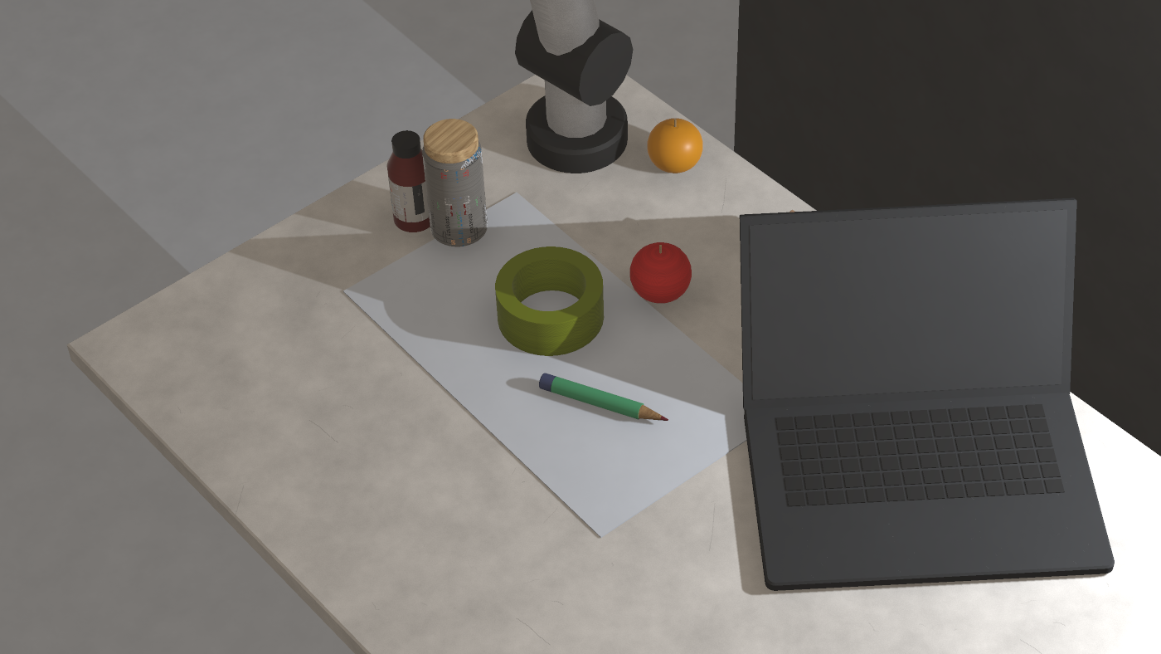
### How far is the bottle at [408, 183] from where the picture was taken? I need it in meters. Return JSON.
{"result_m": 2.26}

### Find the real distance, not the image one, between the bottle at [408, 183] and the marker at [597, 397]. I need it in meters. Return JSON.
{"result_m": 0.33}

### Estimate the distance between the camera and the marker at [597, 397]. I need it in meters. Return JSON.
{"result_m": 2.12}

### depth from camera for point [996, 502]
I need it in meters. Return JSON.
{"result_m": 2.02}

### Find the distance between point [924, 374] and the camera. I need it in meters. Return JSON.
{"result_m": 2.10}

